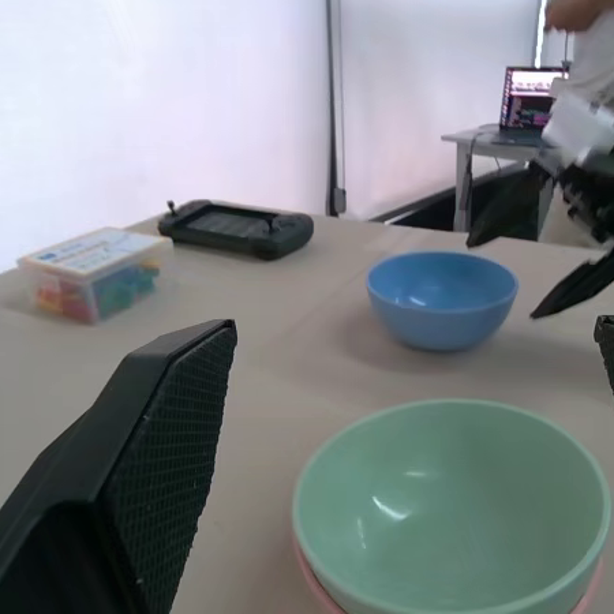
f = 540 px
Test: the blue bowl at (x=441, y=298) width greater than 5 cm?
Yes.
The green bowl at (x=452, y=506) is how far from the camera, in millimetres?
292 mm.
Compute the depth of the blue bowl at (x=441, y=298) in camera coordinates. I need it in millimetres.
523 mm.
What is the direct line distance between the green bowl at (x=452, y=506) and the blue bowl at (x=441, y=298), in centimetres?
25.6 cm.
